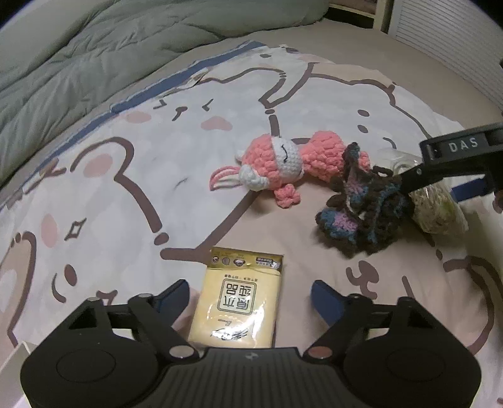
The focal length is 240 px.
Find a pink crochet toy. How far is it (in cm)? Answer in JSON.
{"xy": [273, 162], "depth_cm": 19.9}
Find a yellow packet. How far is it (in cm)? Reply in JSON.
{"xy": [234, 313], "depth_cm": 14.4}
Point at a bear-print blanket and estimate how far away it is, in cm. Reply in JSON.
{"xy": [119, 216], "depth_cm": 21.5}
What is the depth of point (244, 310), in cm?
14.5
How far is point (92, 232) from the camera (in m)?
0.20
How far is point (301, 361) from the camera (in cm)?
5.7
